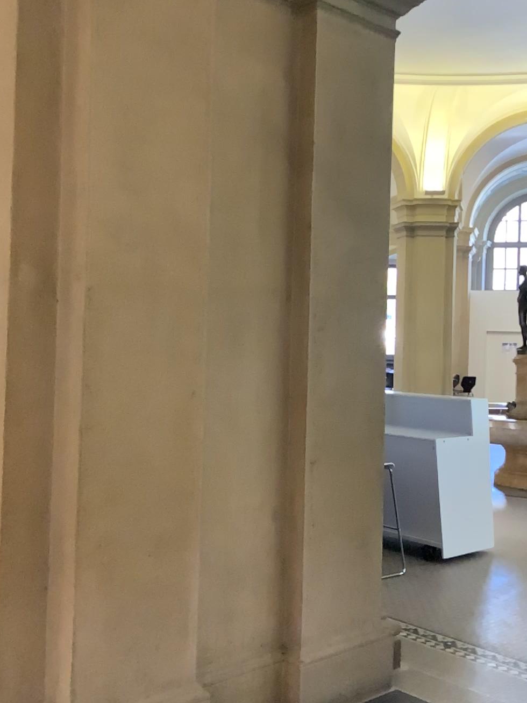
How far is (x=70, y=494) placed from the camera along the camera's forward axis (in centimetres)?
299

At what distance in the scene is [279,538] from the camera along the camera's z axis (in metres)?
3.70

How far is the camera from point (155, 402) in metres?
3.10

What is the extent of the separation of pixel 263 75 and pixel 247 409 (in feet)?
4.65

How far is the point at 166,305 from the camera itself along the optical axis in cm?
314

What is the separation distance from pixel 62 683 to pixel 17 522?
0.56 meters

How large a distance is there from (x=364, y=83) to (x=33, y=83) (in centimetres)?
152

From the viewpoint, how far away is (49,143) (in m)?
2.98

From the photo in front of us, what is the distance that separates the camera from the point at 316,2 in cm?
368

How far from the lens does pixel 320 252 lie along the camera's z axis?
373 centimetres

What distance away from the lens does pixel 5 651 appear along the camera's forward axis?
3.01 meters

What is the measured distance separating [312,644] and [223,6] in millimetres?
2678

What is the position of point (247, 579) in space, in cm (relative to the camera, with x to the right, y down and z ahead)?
(-6, 94, 358)

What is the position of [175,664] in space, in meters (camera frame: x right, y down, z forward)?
(-0.32, 1.14, 3.19)

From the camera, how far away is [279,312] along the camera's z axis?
3684mm

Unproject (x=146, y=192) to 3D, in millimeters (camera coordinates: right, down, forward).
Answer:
(-414, -566, 3039)

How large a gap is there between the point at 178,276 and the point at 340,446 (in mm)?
1131

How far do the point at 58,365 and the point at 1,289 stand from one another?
1.09 feet
